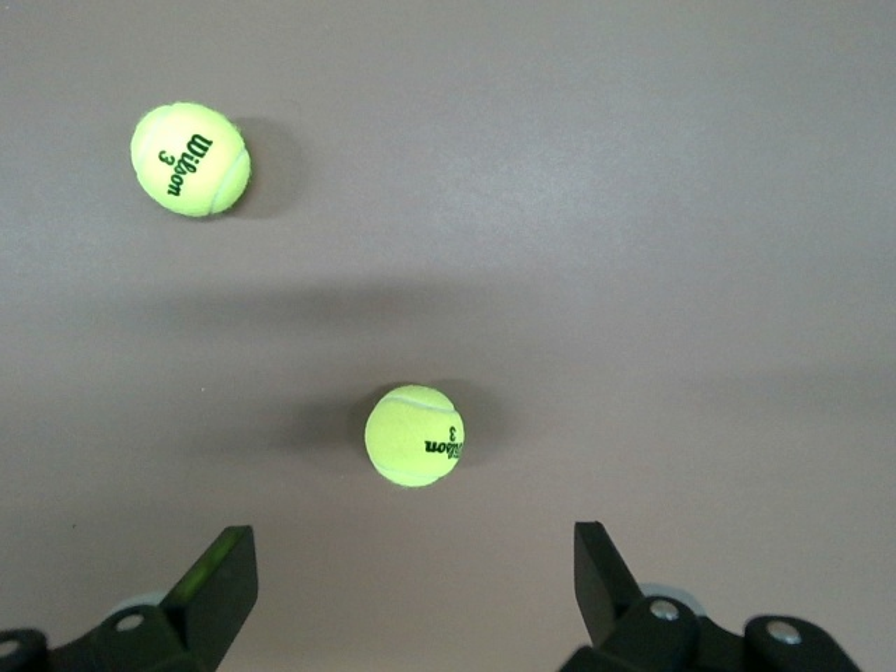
Prompt: How far is the fingertip position from the yellow-green tennis ball near (x=191, y=161), in millimeters? A rough figure will do. Answer in JSON.
Response: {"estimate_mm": 265}

